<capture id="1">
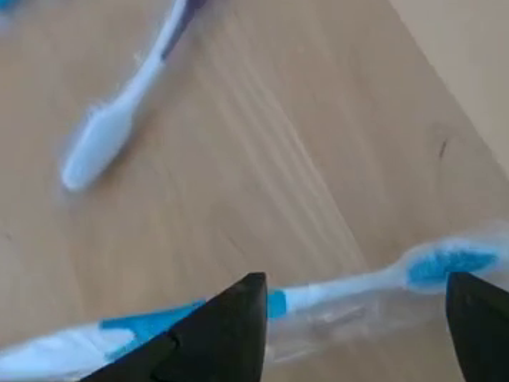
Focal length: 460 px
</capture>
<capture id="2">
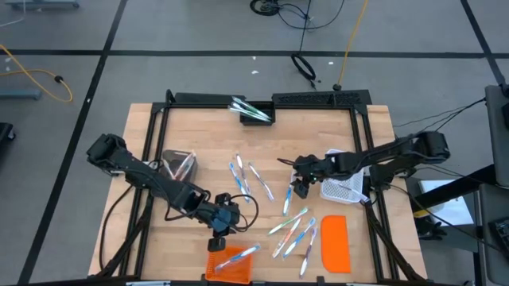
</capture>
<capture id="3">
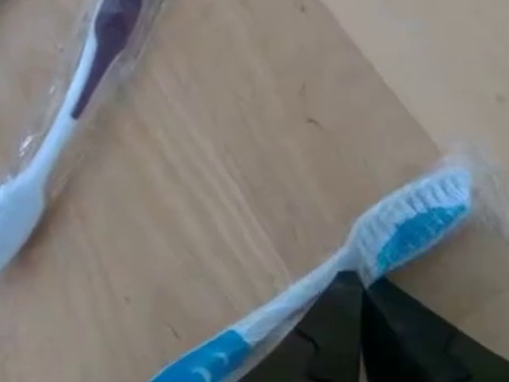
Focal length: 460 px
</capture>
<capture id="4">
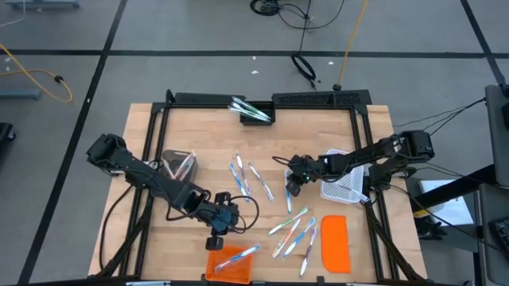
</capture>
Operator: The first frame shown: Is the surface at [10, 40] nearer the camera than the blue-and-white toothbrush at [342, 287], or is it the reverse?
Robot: When the surface at [10, 40] and the blue-and-white toothbrush at [342, 287] are compared by distance to the camera, the closer is the blue-and-white toothbrush at [342, 287].
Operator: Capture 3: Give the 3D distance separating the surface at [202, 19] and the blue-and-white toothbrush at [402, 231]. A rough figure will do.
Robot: From the surface at [202, 19] to the blue-and-white toothbrush at [402, 231] it is 4 in.
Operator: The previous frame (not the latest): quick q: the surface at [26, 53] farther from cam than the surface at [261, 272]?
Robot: yep
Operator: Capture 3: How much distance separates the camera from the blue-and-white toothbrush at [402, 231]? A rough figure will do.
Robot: The distance from the camera to the blue-and-white toothbrush at [402, 231] is 4 in.
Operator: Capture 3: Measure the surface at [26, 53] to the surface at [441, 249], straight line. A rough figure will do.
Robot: The distance separating the surface at [26, 53] and the surface at [441, 249] is roughly 6 in.
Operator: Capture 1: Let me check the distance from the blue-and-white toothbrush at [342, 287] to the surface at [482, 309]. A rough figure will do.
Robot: Measured in 3D, the distance from the blue-and-white toothbrush at [342, 287] to the surface at [482, 309] is 2 in.
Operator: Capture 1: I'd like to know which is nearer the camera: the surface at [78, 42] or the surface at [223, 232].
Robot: Between the surface at [78, 42] and the surface at [223, 232], the one more in the foreground is the surface at [223, 232].
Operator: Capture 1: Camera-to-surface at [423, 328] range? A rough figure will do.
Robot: The z-distance from the camera to the surface at [423, 328] is 5 in.
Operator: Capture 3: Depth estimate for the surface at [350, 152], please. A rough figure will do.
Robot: The distance between the lens and the surface at [350, 152] is 5 in.
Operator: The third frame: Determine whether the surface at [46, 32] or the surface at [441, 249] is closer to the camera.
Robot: From the camera's viewpoint, the closer of the surface at [46, 32] and the surface at [441, 249] is the surface at [441, 249].
